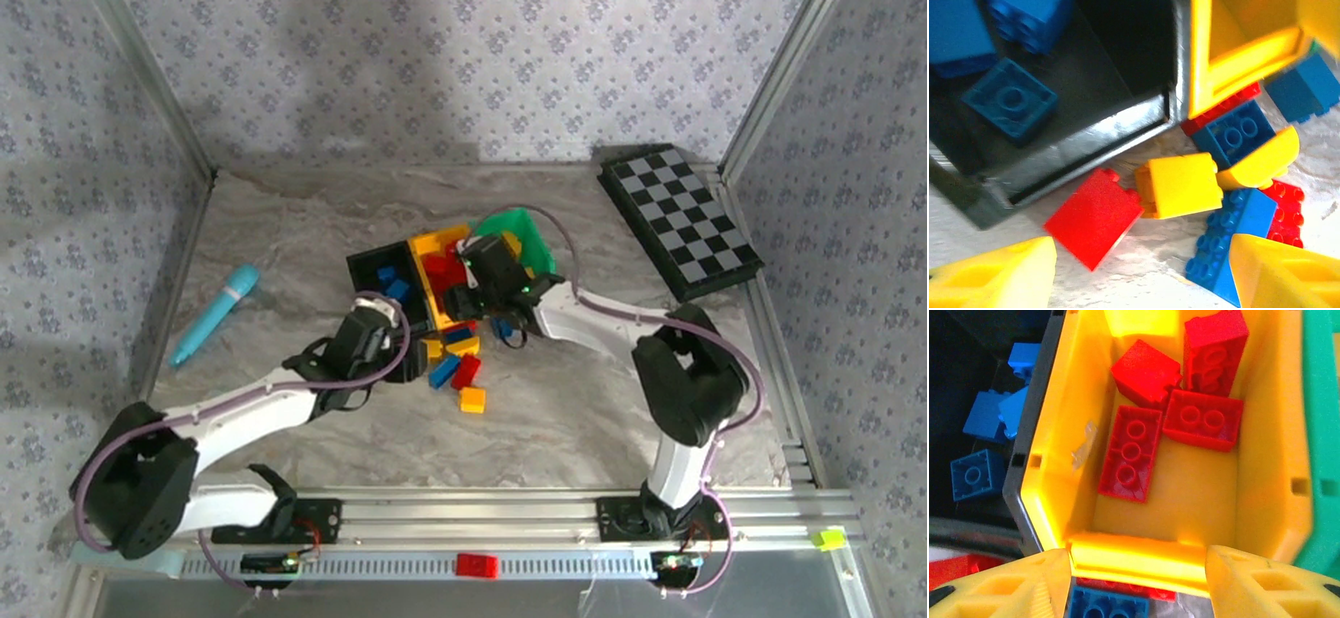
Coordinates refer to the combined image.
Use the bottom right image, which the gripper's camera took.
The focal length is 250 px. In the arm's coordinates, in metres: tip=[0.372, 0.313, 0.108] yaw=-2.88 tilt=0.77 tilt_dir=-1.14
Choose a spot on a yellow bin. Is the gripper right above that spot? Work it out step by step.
Yellow bin: pixel (1140, 557)
Going straight down, the gripper lands at: (1151, 555)
Gap right in the image ≈ -0.005 m
Gap up in the image ≈ -0.001 m
Image right, in the arm's axes = (cos(yaw), sin(yaw)) = (cos(-2.88), sin(-2.88)) = (-0.966, -0.259)
Image up, in the arm's axes = (-sin(yaw), cos(yaw)) = (0.259, -0.966)
Move = gap right × image right + gap up × image up = -0.005 × (-0.966, -0.259) + (-0.001) × (0.259, -0.966) = (0.005, 0.002) m
Target = tip + move = (0.372, 0.313) + (0.005, 0.002) = (0.377, 0.315) m
Length of the move = √(0.005² + 0.002²) = 0.005 m
Lined up (within 0.02 m)? 0.005 < 0.02, so yes
